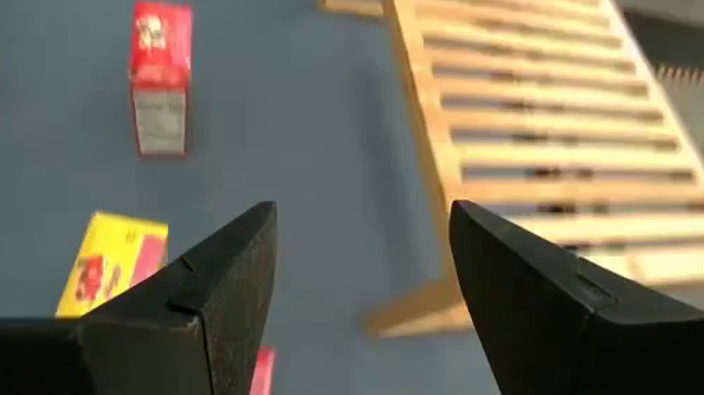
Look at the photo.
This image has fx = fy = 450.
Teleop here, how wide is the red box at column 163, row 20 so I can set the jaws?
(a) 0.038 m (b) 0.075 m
a
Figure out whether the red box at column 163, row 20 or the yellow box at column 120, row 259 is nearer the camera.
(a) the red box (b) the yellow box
b
